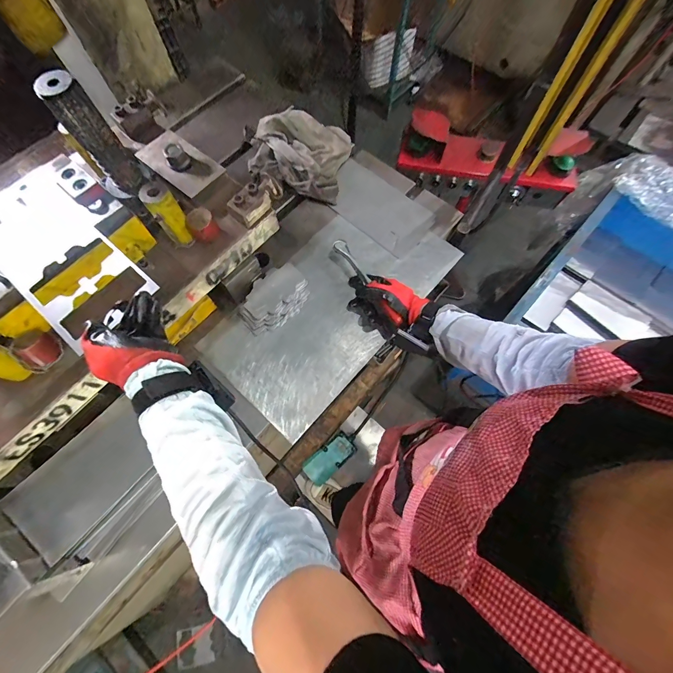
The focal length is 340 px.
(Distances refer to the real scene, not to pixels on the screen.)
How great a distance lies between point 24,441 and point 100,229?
0.32 m

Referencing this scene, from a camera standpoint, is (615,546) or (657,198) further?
(657,198)

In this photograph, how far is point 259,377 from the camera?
605mm

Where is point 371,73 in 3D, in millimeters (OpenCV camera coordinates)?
(225, -1712, 2185)

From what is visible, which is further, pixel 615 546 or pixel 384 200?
pixel 384 200

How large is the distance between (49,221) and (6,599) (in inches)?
18.58

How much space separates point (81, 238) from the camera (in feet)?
1.50

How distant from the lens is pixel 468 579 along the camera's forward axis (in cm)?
20.0

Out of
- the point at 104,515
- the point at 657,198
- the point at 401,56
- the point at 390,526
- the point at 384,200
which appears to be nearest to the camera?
the point at 390,526

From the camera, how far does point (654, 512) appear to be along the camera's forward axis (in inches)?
6.71

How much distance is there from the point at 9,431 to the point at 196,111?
31.31 inches

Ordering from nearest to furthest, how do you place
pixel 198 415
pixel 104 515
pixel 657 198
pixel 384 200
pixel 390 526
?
pixel 198 415, pixel 390 526, pixel 104 515, pixel 384 200, pixel 657 198

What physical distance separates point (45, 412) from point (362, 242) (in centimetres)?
59.7

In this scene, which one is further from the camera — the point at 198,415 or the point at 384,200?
the point at 384,200

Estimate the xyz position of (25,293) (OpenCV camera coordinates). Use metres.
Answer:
(-0.393, -0.054, 0.424)

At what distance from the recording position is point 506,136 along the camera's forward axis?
7.310ft

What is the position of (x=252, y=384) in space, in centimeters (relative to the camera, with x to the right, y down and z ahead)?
(-14.9, 8.6, 59.9)

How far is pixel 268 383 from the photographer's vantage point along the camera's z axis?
60.1 centimetres

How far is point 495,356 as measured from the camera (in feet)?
1.46

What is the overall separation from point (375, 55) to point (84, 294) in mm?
2369

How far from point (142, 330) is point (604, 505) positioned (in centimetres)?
46.2

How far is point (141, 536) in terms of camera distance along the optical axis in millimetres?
534

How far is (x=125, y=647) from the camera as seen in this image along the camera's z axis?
4.026ft
